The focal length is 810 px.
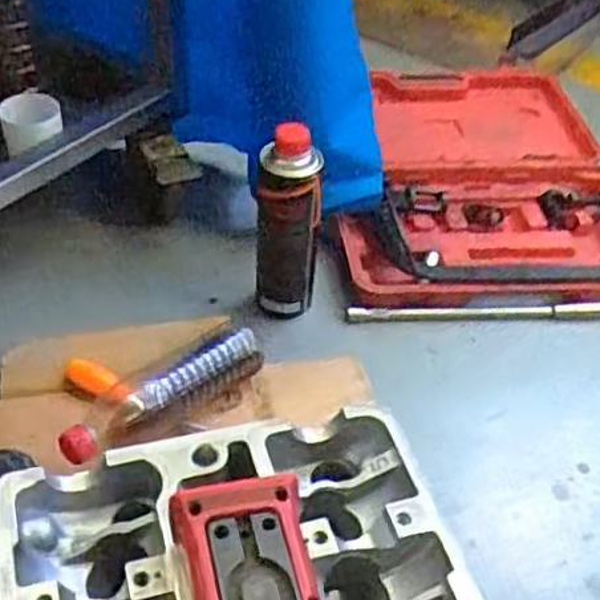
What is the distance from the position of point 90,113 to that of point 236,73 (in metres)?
0.172

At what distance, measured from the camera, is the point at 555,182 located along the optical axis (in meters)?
1.156

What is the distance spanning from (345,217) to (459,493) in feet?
1.240

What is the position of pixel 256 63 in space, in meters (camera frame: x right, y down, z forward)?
(-0.049, -0.268, 0.926)

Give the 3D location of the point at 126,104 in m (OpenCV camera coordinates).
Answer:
(-0.200, -0.225, 0.936)

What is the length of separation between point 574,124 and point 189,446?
108.2 centimetres

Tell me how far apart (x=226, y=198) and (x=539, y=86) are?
66.3 cm

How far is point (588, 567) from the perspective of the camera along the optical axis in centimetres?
73.1

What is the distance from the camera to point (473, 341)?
3.061 ft

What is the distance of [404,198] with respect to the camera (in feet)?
3.492

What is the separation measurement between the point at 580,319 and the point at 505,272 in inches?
4.16

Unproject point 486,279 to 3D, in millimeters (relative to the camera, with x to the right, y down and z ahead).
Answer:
(227, -25, 991)

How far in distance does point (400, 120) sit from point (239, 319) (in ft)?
1.789

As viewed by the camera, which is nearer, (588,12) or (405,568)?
(405,568)

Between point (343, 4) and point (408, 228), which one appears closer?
point (343, 4)

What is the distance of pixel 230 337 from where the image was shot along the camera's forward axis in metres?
0.816

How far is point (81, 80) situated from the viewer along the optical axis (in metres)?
0.870

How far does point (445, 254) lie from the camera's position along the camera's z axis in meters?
1.013

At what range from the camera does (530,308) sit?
37.92 inches

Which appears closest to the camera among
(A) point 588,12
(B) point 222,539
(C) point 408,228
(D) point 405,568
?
(B) point 222,539

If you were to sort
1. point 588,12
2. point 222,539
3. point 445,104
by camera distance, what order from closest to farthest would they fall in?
point 222,539 → point 445,104 → point 588,12

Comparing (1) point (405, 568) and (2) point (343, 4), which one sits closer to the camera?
(1) point (405, 568)

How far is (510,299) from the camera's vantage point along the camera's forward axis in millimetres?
973
